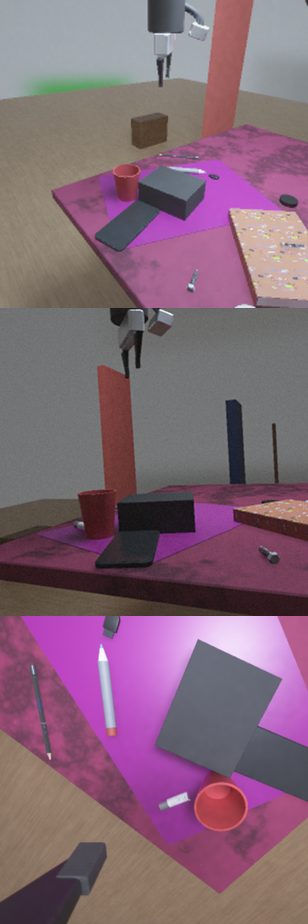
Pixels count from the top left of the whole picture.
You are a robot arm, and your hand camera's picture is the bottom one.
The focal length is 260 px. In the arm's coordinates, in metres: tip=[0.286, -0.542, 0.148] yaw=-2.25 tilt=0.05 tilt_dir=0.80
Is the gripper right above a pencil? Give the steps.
Pencil: at (40, 709)
Spot straight below the gripper: (204, 739)
Error right in the image ~ -0.247 m
Error up in the image ~ 0.032 m
Image right, in the arm's axes = (cos(yaw), sin(yaw)) = (cos(-2.25), sin(-2.25)) = (-0.628, -0.778)
Image up, in the arm's axes = (-sin(yaw), cos(yaw)) = (0.778, -0.628)
Move = error right * image right + error up * image up = -0.247 * (-0.628, -0.778) + 0.032 * (0.778, -0.628) = (0.180, 0.172) m
Goal = tip + move = (0.286, -0.542) + (0.180, 0.172) = (0.466, -0.370) m
Length of the move = sqrt(0.180**2 + 0.172**2) = 0.249 m
Lined up (within 0.02 m)? 0.249 >= 0.02, so no
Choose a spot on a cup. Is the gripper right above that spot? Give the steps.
Cup: at (220, 803)
Spot straight below the gripper: (204, 739)
Error right in the image ~ 0.028 m
Error up in the image ~ -0.108 m
Image right, in the arm's axes = (cos(yaw), sin(yaw)) = (cos(-2.25), sin(-2.25)) = (-0.628, -0.778)
Image up, in the arm's axes = (-sin(yaw), cos(yaw)) = (0.778, -0.628)
Move = error right * image right + error up * image up = 0.028 * (-0.628, -0.778) + (-0.108) * (0.778, -0.628) = (-0.102, 0.046) m
Goal = tip + move = (0.286, -0.542) + (-0.102, 0.046) = (0.184, -0.496) m
Length of the move = sqrt((-0.102)**2 + 0.046**2) = 0.112 m
Lined up (within 0.02 m)? 0.112 >= 0.02, so no
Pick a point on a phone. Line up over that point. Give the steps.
Phone: at (290, 767)
Spot straight below the gripper: (204, 739)
Error right in the image ~ 0.131 m
Error up in the image ~ -0.050 m
Image right, in the arm's axes = (cos(yaw), sin(yaw)) = (cos(-2.25), sin(-2.25)) = (-0.628, -0.778)
Image up, in the arm's axes = (-sin(yaw), cos(yaw)) = (0.778, -0.628)
Move = error right * image right + error up * image up = 0.131 * (-0.628, -0.778) + (-0.050) * (0.778, -0.628) = (-0.121, -0.071) m
Goal = tip + move = (0.286, -0.542) + (-0.121, -0.071) = (0.165, -0.613) m
Length of the move = sqrt((-0.121)**2 + (-0.071)**2) = 0.140 m
Lined up to begin with (within 0.02 m)? 0.140 >= 0.02, so no
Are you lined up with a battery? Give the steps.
Battery: at (174, 801)
Spot straight below the gripper: (204, 739)
Error right in the image ~ -0.044 m
Error up in the image ~ -0.108 m
Image right, in the arm's axes = (cos(yaw), sin(yaw)) = (cos(-2.25), sin(-2.25)) = (-0.628, -0.778)
Image up, in the arm's axes = (-sin(yaw), cos(yaw)) = (0.778, -0.628)
Move = error right * image right + error up * image up = -0.044 * (-0.628, -0.778) + (-0.108) * (0.778, -0.628) = (-0.056, 0.102) m
Goal = tip + move = (0.286, -0.542) + (-0.056, 0.102) = (0.230, -0.440) m
Length of the move = sqrt((-0.056)**2 + 0.102**2) = 0.116 m
Lined up (within 0.02 m)? 0.116 >= 0.02, so no
